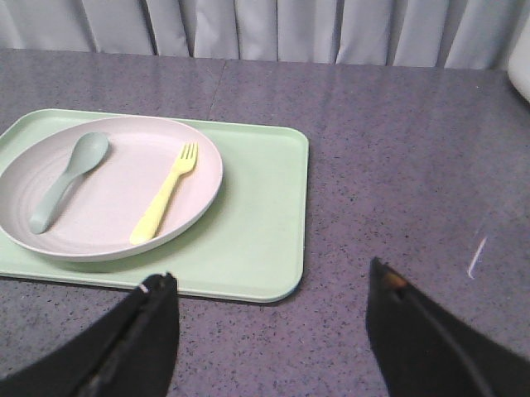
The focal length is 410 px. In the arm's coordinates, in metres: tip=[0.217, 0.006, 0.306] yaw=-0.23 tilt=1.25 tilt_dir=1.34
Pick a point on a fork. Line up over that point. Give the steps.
Fork: pixel (164, 204)
Spot straight below the gripper: below the image
Offset right in the image ≈ -0.108 m
Offset up in the image ≈ 0.244 m
Image right, in the arm's axes = (cos(yaw), sin(yaw)) = (cos(-0.23), sin(-0.23)) = (0.974, -0.228)
Image up, in the arm's axes = (-sin(yaw), cos(yaw)) = (0.228, 0.974)
Move = offset right × image right + offset up × image up = -0.108 × (0.974, -0.228) + 0.244 × (0.228, 0.974) = (-0.050, 0.262) m
New position = tip + move = (0.217, 0.006) + (-0.050, 0.262) = (0.167, 0.268) m
Distance to move = √((-0.050)² + 0.262²) = 0.267 m
Lined up to begin with (within 0.02 m)? 0.267 ≥ 0.02, so no
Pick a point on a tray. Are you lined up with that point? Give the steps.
Tray: pixel (257, 240)
Spot straight below the gripper: below the image
Offset right in the image ≈ -0.012 m
Offset up in the image ≈ 0.206 m
Image right, in the arm's axes = (cos(yaw), sin(yaw)) = (cos(-0.23), sin(-0.23)) = (0.974, -0.228)
Image up, in the arm's axes = (-sin(yaw), cos(yaw)) = (0.228, 0.974)
Move = offset right × image right + offset up × image up = -0.012 × (0.974, -0.228) + 0.206 × (0.228, 0.974) = (0.035, 0.203) m
New position = tip + move = (0.217, 0.006) + (0.035, 0.203) = (0.252, 0.209) m
Distance to move = √(0.035² + 0.203²) = 0.206 m
Lined up (within 0.02 m)? 0.206 ≥ 0.02, so no
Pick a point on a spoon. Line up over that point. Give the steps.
Spoon: pixel (65, 177)
Spot straight below the gripper: below the image
Offset right in the image ≈ -0.223 m
Offset up in the image ≈ 0.288 m
Image right, in the arm's axes = (cos(yaw), sin(yaw)) = (cos(-0.23), sin(-0.23)) = (0.974, -0.228)
Image up, in the arm's axes = (-sin(yaw), cos(yaw)) = (0.228, 0.974)
Move = offset right × image right + offset up × image up = -0.223 × (0.974, -0.228) + 0.288 × (0.228, 0.974) = (-0.152, 0.331) m
New position = tip + move = (0.217, 0.006) + (-0.152, 0.331) = (0.065, 0.337) m
Distance to move = √((-0.152)² + 0.331²) = 0.364 m
Lined up to begin with (within 0.02 m)? 0.364 ≥ 0.02, so no
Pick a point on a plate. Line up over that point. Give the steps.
Plate: pixel (108, 186)
Spot straight below the gripper: below the image
Offset right in the image ≈ -0.178 m
Offset up in the image ≈ 0.283 m
Image right, in the arm's axes = (cos(yaw), sin(yaw)) = (cos(-0.23), sin(-0.23)) = (0.974, -0.228)
Image up, in the arm's axes = (-sin(yaw), cos(yaw)) = (0.228, 0.974)
Move = offset right × image right + offset up × image up = -0.178 × (0.974, -0.228) + 0.283 × (0.228, 0.974) = (-0.109, 0.316) m
New position = tip + move = (0.217, 0.006) + (-0.109, 0.316) = (0.108, 0.322) m
Distance to move = √((-0.109)² + 0.316²) = 0.334 m
Lined up to begin with (within 0.02 m)? 0.334 ≥ 0.02, so no
